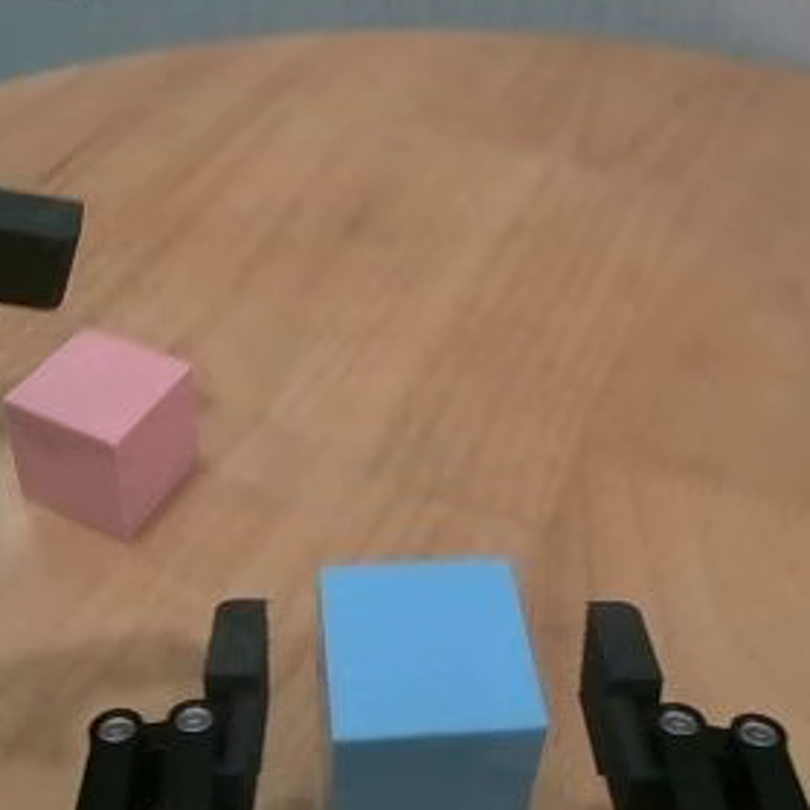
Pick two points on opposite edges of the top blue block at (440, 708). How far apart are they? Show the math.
Physical span: about 3.0 cm
Opposite edges: (326, 714), (543, 703)
Span in the image = sqrt((543 - 326)^2 + (714 - 703)^2) = 217 px
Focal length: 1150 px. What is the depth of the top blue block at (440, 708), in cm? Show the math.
Distance from the camera = focal length * physical span / span in the image = 1150 * 3.0 / 217 = 15.9 cm
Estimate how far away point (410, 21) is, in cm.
57.6
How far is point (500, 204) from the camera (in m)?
0.371
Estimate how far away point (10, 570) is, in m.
0.250
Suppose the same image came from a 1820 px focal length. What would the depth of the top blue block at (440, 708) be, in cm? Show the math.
Distance from the camera = focal length * physical span / span in the image = 1820 * 3.0 / 217 = 25.2 cm
